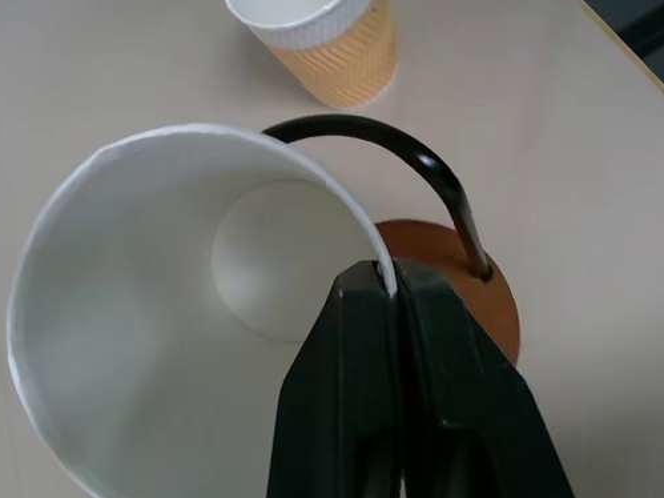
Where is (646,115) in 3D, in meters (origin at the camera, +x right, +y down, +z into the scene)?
(0.145, -0.062, 0.238)

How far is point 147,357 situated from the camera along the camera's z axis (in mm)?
125

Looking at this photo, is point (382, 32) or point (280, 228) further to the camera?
point (382, 32)

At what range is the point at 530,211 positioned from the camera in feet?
0.794

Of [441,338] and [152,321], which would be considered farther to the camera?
[152,321]

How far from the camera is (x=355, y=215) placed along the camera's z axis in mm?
84

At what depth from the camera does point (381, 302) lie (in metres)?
0.076

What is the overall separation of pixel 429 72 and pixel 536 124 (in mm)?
64

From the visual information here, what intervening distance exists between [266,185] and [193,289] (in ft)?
0.124

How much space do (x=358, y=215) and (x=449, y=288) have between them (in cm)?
1.8

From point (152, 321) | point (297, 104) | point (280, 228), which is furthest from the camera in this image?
point (297, 104)

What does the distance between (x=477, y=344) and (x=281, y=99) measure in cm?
26.1

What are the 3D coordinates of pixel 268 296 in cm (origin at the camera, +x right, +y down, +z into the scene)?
(-2.0, 1.5, 16.7)

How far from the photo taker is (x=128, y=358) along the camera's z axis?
0.117 m

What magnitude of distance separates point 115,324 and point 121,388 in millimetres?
14

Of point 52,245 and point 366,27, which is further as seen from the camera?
point 366,27

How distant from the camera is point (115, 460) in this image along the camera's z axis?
96mm

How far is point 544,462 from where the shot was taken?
59mm

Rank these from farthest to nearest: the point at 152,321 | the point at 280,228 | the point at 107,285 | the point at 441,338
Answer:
1. the point at 280,228
2. the point at 152,321
3. the point at 107,285
4. the point at 441,338

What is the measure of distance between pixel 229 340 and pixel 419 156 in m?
0.079

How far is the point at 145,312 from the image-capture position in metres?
0.130

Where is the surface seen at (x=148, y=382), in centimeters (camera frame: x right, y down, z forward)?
(-4.2, 3.1, 11.9)

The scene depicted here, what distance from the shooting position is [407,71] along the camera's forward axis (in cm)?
28.3
